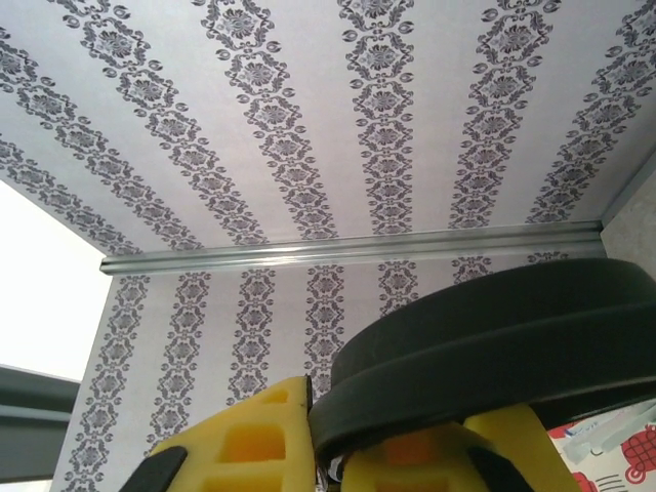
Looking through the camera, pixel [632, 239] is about 22in away.
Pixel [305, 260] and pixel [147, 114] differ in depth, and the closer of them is pixel [147, 114].
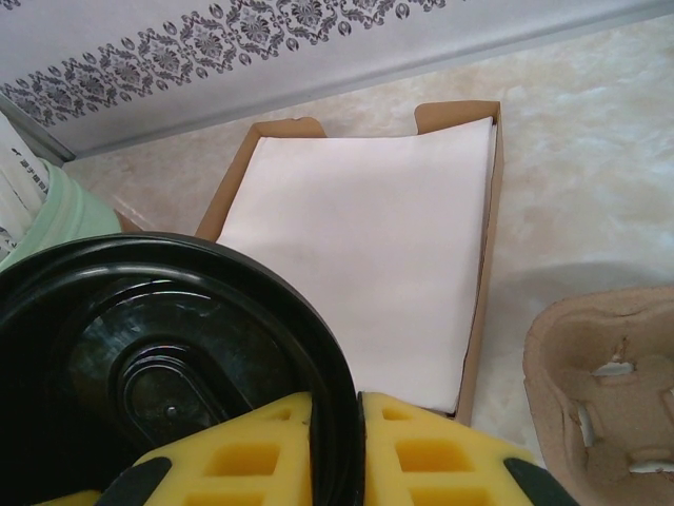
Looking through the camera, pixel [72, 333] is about 4in away.
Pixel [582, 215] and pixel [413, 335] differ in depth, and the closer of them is pixel [413, 335].
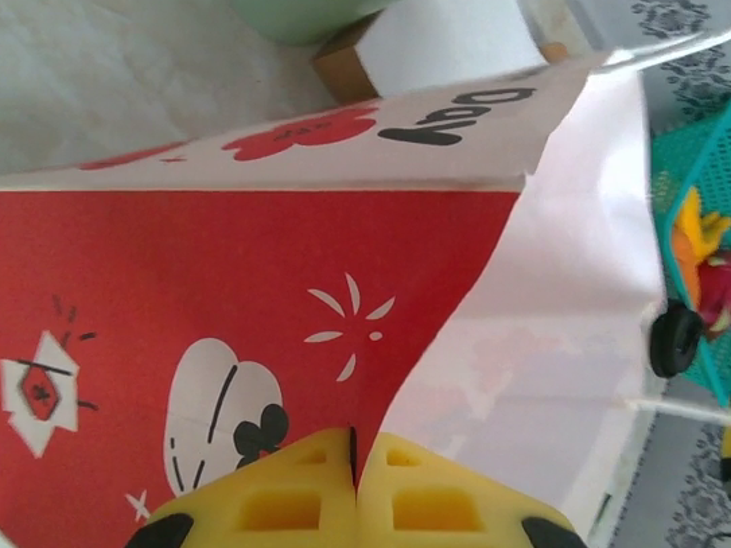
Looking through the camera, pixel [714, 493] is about 32in away.
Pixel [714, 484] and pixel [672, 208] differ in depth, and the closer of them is pixel [672, 208].
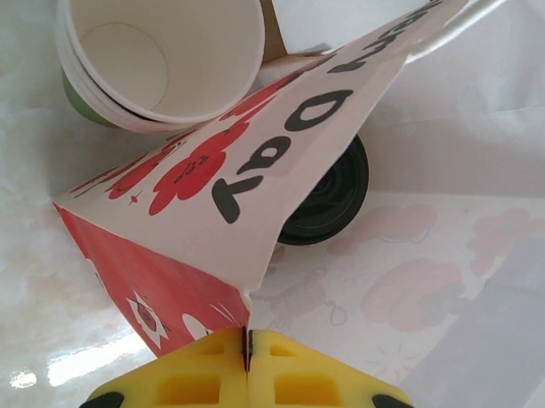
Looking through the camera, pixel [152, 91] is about 12in away.
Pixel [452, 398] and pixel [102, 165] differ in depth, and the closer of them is pixel [452, 398].
